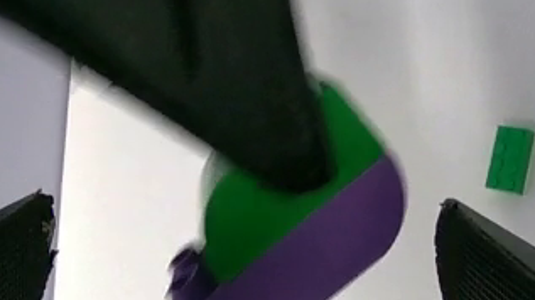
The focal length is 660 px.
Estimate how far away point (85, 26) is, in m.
0.124
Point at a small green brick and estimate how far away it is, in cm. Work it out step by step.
Pixel: (512, 154)
Edges: (504, 191), (517, 127)
Span in the image = √((517 - 504)² + (191 - 127)²) = 65 px
True span ≈ 3.2 cm
Distance = focal length · true span / span in the image = 660 · 3.2 / 65 = 32.5 cm
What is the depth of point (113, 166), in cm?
52.4
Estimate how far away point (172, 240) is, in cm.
46.4
